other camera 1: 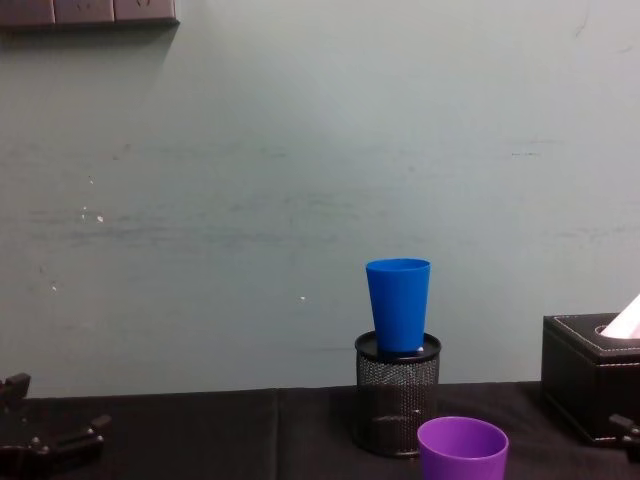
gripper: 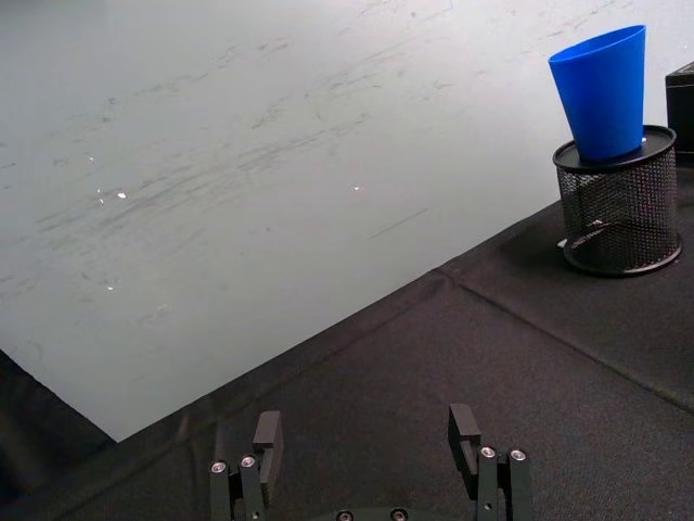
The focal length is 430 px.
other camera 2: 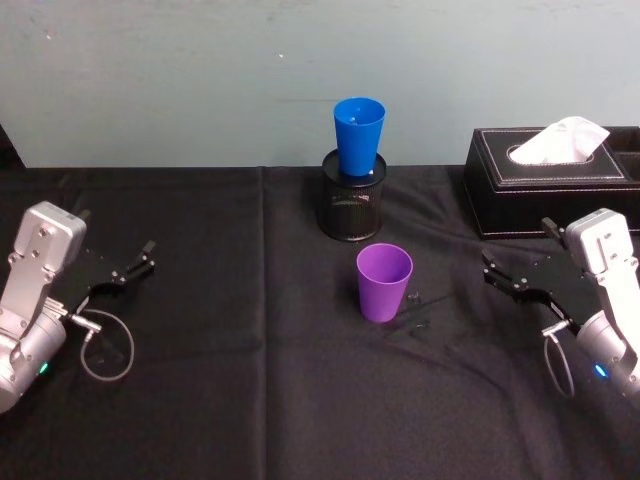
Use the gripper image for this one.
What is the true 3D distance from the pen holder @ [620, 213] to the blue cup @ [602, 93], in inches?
The distance is about 3.6 in.
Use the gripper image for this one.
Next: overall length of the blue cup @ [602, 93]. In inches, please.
Best guess, 3.8 in.
